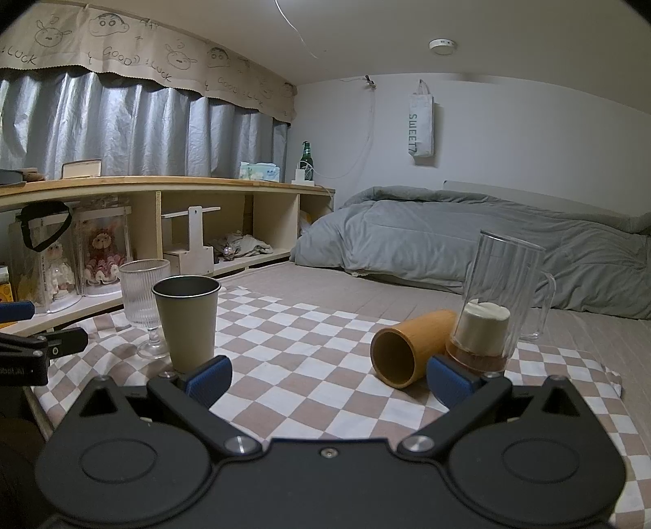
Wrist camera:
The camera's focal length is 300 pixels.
The surface at (160, 297) is at a depth of 29 centimetres.
The surface at (385, 148) is at a depth of 139 centimetres.
The surface at (261, 86) is at a depth of 128 centimetres.
The surface at (331, 136) is at a depth of 150 centimetres.
